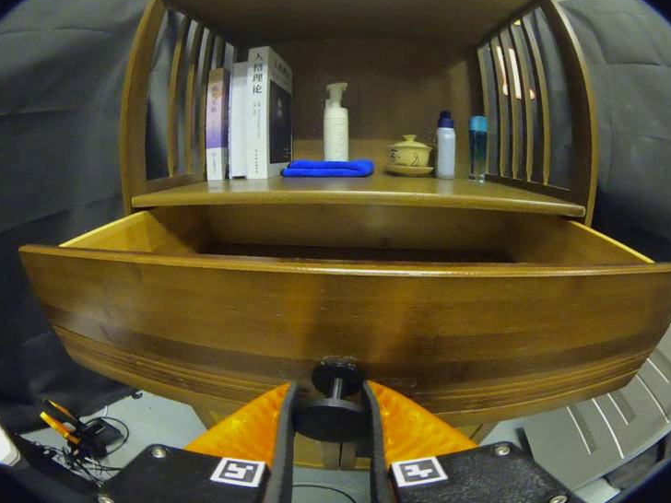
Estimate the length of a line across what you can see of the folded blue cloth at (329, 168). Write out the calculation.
Physical span ≈ 14.3 cm
Edges: (285, 168), (373, 168)
Span in pixels = 373 − 285 = 88 px
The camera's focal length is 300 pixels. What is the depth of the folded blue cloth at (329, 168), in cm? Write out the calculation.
Distance = focal length × physical span ÷ span in pixels = 300 × 14.3 ÷ 88 = 48.8 cm
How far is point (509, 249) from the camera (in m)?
0.418
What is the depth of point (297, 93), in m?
0.551
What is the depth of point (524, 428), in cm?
59.4
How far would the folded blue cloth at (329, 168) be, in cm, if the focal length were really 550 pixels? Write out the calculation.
Distance = focal length × physical span ÷ span in pixels = 550 × 14.3 ÷ 88 = 89.4 cm
